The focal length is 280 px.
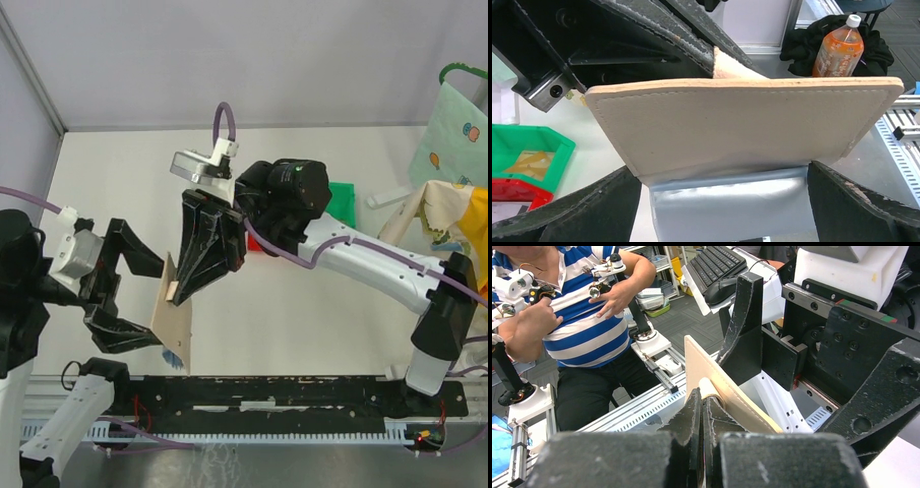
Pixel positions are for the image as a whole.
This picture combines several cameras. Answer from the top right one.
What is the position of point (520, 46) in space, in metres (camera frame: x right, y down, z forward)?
(-0.075, -0.030, 0.122)

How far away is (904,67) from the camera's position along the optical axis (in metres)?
2.29

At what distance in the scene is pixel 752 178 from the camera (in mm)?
137

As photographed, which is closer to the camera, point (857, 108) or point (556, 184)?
point (857, 108)

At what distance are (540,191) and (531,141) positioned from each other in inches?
5.45

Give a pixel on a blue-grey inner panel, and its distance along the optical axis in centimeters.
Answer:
(730, 205), 13.8 centimeters

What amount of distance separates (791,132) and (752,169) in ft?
0.11

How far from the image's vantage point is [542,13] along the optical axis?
0.11m

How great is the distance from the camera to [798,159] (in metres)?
0.13

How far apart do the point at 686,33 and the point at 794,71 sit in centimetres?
79.4

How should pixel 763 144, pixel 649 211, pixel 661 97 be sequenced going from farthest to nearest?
pixel 649 211 → pixel 763 144 → pixel 661 97

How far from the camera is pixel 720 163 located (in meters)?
0.13

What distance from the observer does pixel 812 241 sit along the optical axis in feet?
1.69

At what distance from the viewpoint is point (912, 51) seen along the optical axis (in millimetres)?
2463

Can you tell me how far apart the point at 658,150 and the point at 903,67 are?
2.81 m

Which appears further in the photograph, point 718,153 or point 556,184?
point 556,184

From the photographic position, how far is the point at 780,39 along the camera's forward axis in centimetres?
91.2

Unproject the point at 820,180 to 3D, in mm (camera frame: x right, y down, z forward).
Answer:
(50, 26, 120)
